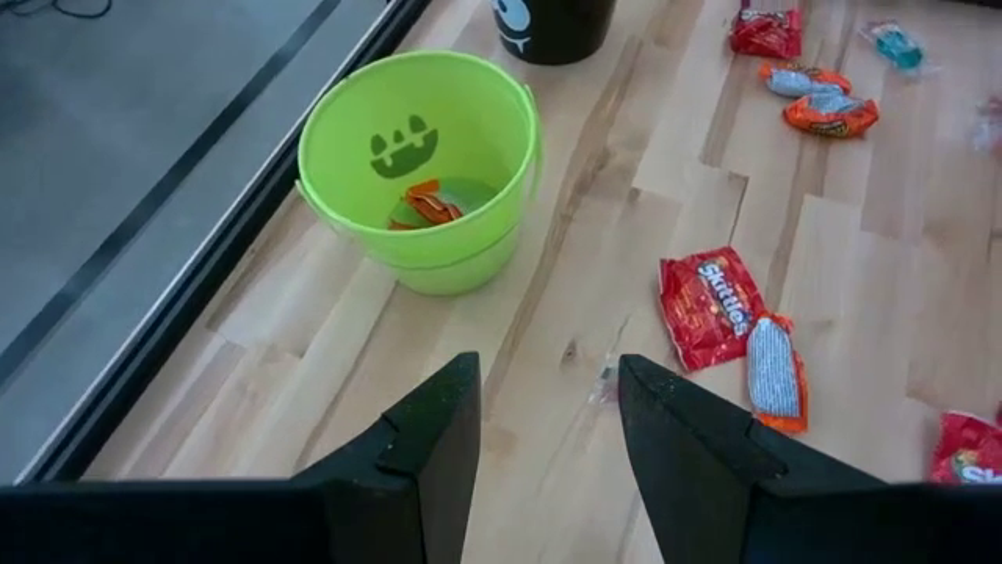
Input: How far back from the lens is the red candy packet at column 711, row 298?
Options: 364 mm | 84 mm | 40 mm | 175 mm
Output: 364 mm
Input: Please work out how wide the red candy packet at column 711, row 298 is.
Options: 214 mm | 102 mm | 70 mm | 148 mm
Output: 70 mm
